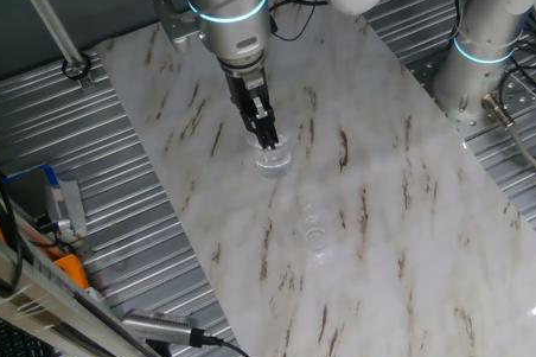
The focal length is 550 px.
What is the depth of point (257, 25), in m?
0.71
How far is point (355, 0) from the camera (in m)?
0.63
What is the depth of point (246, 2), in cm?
66.6
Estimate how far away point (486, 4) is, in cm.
96.8
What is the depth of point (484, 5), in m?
0.97
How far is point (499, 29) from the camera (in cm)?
100.2
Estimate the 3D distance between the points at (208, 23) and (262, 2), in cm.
7.6
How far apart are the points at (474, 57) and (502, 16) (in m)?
0.12
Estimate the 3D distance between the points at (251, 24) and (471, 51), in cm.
52.3
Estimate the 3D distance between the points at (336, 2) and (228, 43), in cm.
16.4
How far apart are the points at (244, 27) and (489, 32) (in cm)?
51.2
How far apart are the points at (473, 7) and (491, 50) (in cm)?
9.6
